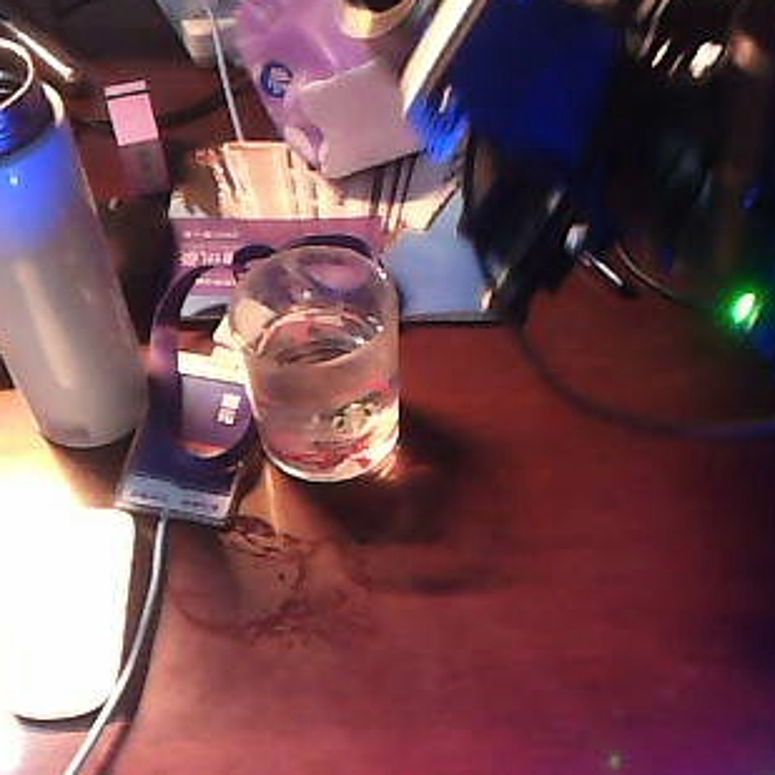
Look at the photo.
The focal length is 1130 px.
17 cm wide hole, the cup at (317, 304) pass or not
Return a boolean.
true

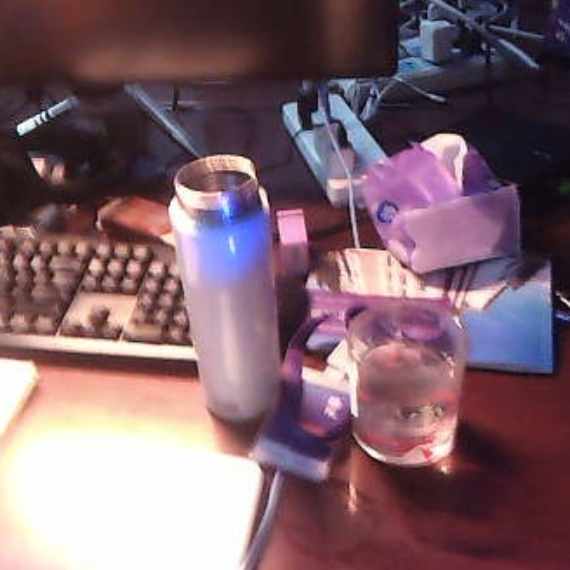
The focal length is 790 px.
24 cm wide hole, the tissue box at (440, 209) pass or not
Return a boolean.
true

